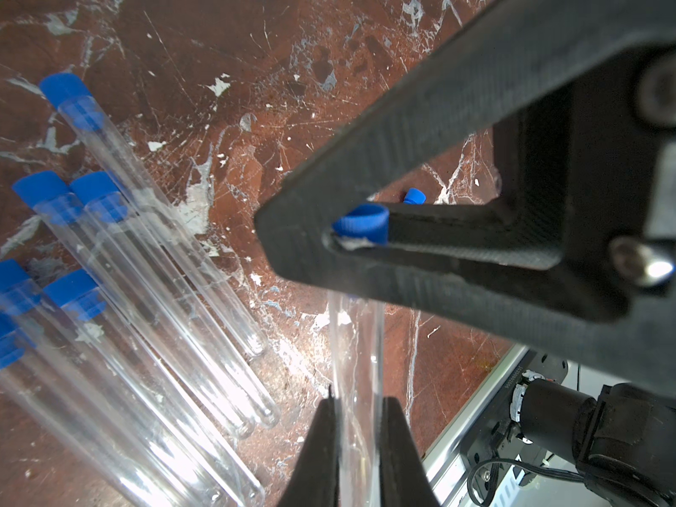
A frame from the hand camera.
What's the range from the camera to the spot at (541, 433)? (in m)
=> Its depth is about 0.270 metres.
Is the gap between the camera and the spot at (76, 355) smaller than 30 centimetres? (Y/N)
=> Y
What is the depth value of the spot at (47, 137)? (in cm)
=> 14.5 centimetres.
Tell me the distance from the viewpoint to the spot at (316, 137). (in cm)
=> Depth: 20.6 centimetres.
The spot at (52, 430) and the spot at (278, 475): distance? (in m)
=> Close to 0.121 metres.
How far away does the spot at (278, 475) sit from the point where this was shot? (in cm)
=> That's 19.2 centimetres.
